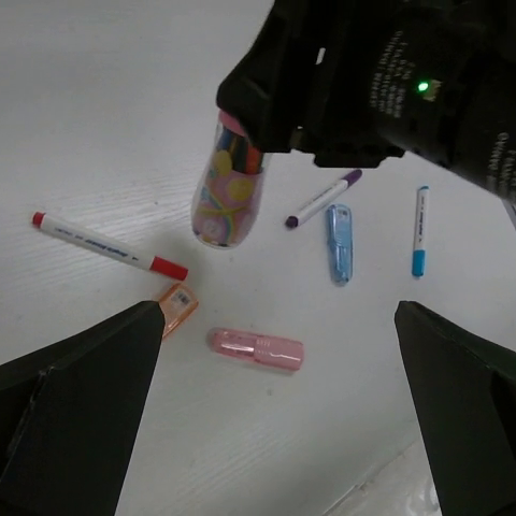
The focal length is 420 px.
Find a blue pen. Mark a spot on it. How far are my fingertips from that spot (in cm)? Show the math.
Where the fingertips would meet: at (277, 310), depth ≈ 14.9 cm
Blue pen: at (340, 225), depth ≈ 44.8 cm
Forward = object depth - fingertip depth = 44.8 - 14.9 = 29.9 cm
Right of the fingertips ≈ 5.5 cm
Down from the fingertips ≈ -5.7 cm
Total distance = √(forward² + right² + down²) = √(29.9² + 5.5² + (-5.7)²) = 30.9 cm
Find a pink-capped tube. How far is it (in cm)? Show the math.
Pixel: (277, 352)
Edges: (209, 336), (302, 357)
Span in the image = √((302 - 209)² + (357 - 336)²) = 95 px
Physical span ≈ 8.6 cm
Depth = focal length × physical span / span in the image = 420 × 8.6 / 95 = 38.0 cm
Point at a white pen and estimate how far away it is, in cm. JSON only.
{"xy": [424, 192], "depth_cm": 53.6}
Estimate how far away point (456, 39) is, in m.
0.147
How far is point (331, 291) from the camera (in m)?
0.430
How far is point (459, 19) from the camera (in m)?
0.149
